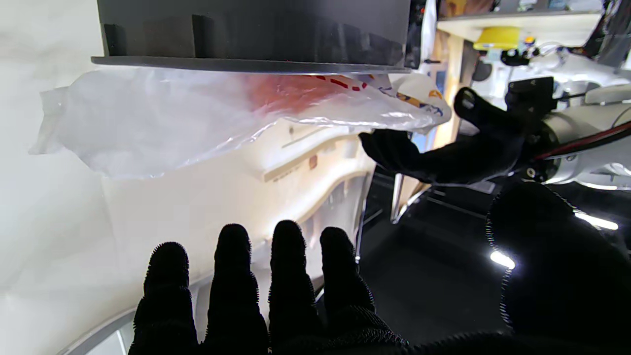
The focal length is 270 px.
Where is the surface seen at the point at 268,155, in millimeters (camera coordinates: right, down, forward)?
(-94, -58, 653)

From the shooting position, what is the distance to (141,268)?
0.47m

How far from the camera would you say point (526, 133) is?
0.29 m

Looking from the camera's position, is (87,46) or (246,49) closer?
(246,49)

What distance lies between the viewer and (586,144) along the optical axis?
27.4 cm

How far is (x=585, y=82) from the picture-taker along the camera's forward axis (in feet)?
4.89

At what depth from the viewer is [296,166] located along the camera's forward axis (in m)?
0.75

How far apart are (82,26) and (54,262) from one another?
12.79 inches

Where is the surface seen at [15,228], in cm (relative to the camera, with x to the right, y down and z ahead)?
(-36.8, 6.2, 33.2)

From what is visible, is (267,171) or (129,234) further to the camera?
(267,171)

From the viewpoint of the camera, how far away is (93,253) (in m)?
0.41

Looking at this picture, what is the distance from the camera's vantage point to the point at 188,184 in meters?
0.50

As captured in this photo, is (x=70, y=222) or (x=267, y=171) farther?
(x=267, y=171)

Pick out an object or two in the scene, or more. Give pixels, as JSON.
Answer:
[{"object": "bin", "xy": [251, 29]}, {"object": "bag", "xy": [172, 118]}]

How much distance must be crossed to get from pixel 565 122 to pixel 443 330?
2510mm

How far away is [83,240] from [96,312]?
134 millimetres

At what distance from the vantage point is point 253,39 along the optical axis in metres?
0.13

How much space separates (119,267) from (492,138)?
1.806 ft
